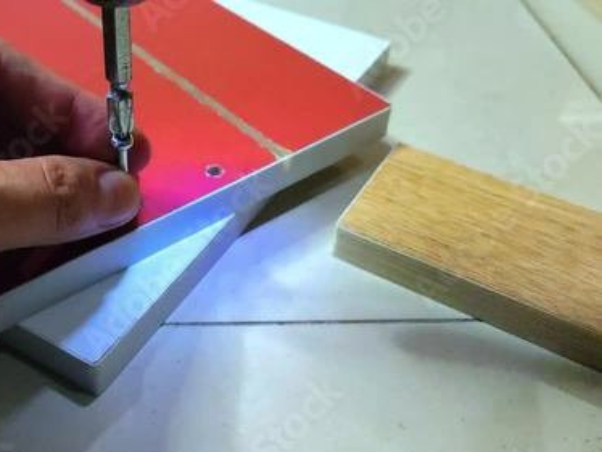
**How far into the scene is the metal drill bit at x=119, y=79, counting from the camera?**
364 millimetres

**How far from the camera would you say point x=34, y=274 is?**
385 millimetres

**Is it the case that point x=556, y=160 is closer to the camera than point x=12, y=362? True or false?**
false

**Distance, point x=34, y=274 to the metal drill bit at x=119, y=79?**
71 millimetres

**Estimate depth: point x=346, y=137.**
457 millimetres

